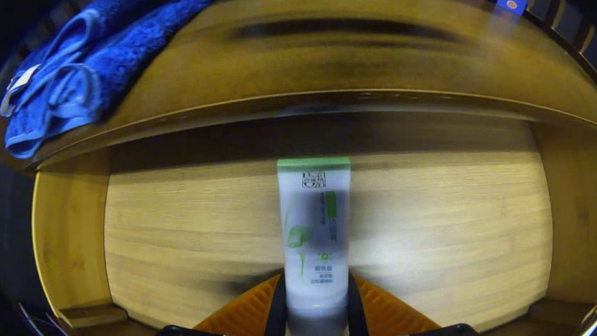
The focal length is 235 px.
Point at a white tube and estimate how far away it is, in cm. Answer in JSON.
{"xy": [315, 237], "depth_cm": 11.7}
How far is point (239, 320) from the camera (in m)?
0.087
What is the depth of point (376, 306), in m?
0.101
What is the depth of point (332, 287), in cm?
11.7
